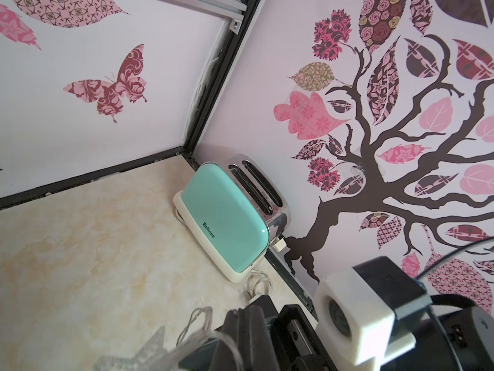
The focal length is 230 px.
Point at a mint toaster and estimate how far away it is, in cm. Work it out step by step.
Location: (231, 206)
Edge pixels: (198, 169), (265, 250)
Size in pixels = √((265 − 198)² + (250 − 169)²) = 105 px
Actual size ≈ 24.5 cm
Depth = focal length × actual size ÷ size in pixels = 230 × 24.5 ÷ 105 = 53.7 cm
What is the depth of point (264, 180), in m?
0.610
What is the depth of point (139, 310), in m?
0.463
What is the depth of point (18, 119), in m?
0.414
